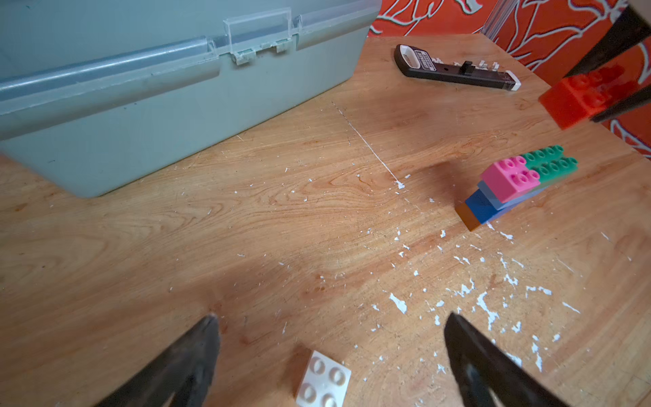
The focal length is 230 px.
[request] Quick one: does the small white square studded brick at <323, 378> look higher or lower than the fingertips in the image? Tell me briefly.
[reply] The small white square studded brick at <323, 378> is lower in the image.
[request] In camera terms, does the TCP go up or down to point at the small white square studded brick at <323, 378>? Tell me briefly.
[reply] That's a move down.
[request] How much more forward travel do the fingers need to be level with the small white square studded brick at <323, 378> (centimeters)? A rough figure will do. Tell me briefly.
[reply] Approximately 3 cm.
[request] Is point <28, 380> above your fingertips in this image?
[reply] No.
